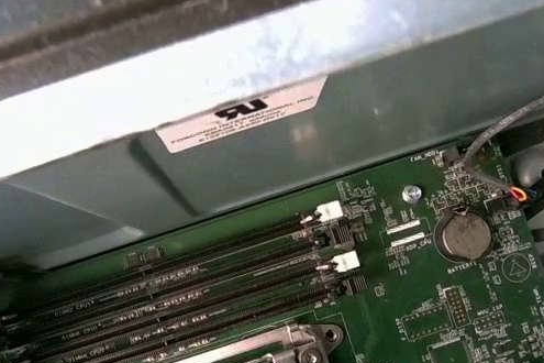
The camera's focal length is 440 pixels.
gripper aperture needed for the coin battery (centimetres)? 2.3
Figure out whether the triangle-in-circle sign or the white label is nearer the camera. white label
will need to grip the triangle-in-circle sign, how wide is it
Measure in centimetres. 1.3
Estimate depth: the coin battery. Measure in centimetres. 18.0
